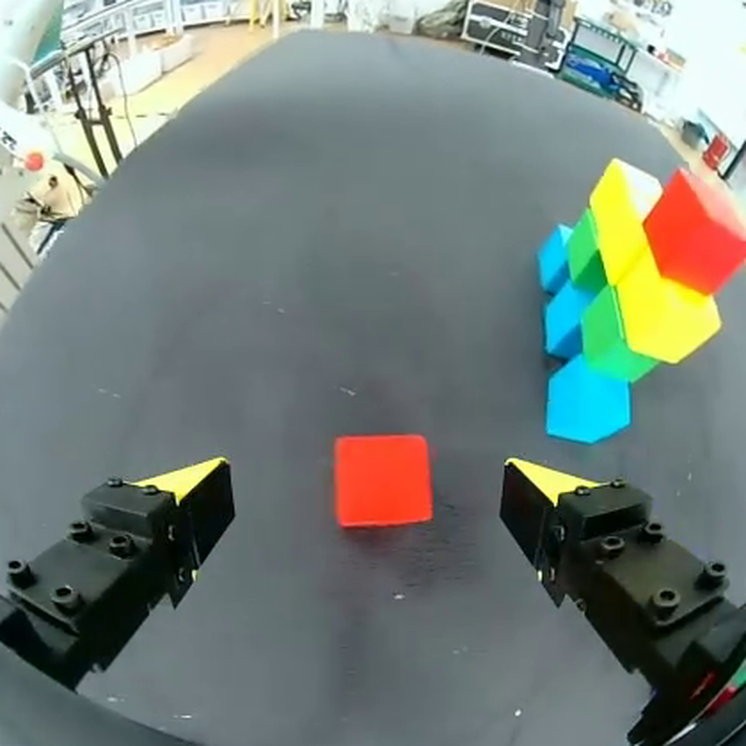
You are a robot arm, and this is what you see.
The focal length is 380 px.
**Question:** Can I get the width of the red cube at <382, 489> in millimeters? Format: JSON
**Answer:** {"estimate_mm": 29}

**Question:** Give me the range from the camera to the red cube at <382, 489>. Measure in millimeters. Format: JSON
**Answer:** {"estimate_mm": 112}

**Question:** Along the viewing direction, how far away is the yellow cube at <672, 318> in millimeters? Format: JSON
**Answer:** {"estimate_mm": 102}

